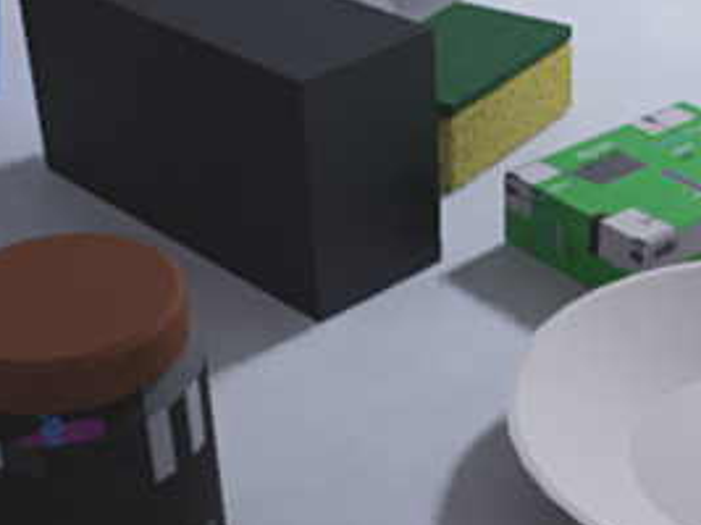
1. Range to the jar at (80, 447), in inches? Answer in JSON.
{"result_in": 15.1}
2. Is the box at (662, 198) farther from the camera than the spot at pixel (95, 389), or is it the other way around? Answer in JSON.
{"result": "box at (662, 198)"}
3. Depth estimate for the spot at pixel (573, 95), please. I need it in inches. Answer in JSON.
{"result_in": 27.7}
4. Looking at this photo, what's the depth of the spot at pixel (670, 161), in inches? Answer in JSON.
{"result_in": 23.1}
